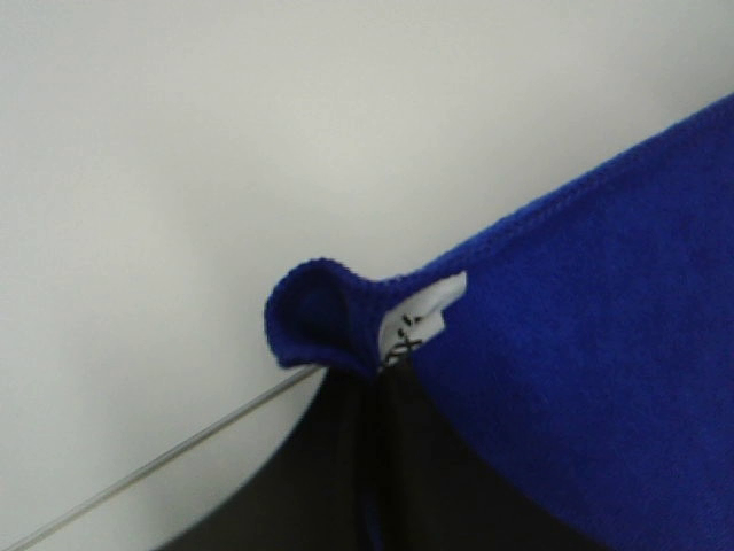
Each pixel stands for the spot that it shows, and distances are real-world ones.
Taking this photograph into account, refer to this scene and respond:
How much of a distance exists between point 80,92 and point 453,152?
20.6 centimetres

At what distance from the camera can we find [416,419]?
0.296 ft

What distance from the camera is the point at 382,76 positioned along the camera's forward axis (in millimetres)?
316

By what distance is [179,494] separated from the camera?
21.3 cm

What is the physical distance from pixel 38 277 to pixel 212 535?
0.24 meters

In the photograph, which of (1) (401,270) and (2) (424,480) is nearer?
(2) (424,480)

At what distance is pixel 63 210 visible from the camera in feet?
0.90

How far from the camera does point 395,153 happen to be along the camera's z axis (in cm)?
28.9

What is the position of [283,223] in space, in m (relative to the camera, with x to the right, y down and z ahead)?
(-0.039, -0.013, 0.269)

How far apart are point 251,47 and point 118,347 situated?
0.608ft

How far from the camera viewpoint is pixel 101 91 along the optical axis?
314 mm

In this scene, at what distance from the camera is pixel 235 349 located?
23.9cm

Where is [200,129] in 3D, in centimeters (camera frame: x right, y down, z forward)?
(-8.7, -6.4, 29.9)

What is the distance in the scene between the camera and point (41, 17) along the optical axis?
1.129 feet

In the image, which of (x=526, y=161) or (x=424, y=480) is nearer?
(x=424, y=480)

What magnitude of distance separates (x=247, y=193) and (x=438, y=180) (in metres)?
0.10

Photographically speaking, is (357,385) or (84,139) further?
(84,139)

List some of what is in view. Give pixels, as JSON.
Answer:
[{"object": "small white tag", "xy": [419, 321]}]
